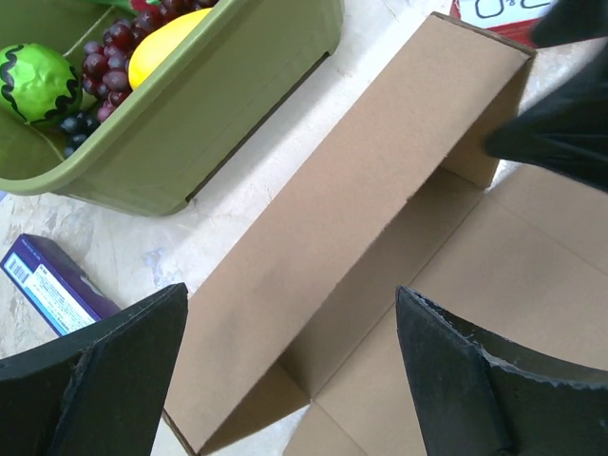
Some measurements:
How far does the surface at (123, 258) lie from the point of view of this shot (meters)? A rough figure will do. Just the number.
0.43
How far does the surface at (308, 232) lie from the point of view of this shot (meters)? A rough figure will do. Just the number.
0.19
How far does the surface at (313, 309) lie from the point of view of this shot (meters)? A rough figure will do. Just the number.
0.18
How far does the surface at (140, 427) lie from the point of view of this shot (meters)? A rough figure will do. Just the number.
0.11
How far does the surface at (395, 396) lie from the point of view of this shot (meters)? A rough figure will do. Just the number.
0.33
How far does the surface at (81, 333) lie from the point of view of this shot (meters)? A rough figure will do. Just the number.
0.09
